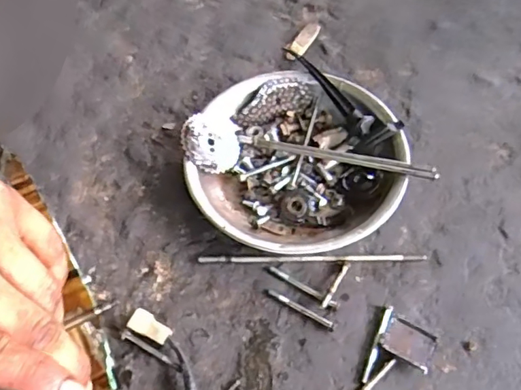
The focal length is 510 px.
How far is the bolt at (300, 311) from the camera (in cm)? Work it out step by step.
Opposite edges: (265, 289), (333, 328)
Real span ≈ 6.8 cm
Span in the image = √((333 − 265)² + (328 − 289)²) = 78 px
Depth = focal length × real span / span in the image = 510 × 6.8 / 78 = 44.5 cm
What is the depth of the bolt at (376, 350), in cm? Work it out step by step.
Opposite edges: (391, 305), (363, 384)
Real span ≈ 6.9 cm
Span in the image = √((391 − 363)² + (384 − 305)²) = 84 px
Depth = focal length × real span / span in the image = 510 × 6.9 / 84 = 41.9 cm
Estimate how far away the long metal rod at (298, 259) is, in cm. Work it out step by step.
Opposite edges: (197, 258), (427, 258)
Real span ≈ 21.0 cm
Span in the image = 427 − 197 = 230 px
Depth = focal length × real span / span in the image = 510 × 21.0 / 230 = 46.6 cm
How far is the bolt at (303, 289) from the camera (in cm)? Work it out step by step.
Opposite edges: (267, 267), (338, 307)
Real span ≈ 7.1 cm
Span in the image = √((338 − 267)² + (307 − 267)²) = 81 px
Depth = focal length × real span / span in the image = 510 × 7.1 / 81 = 44.7 cm
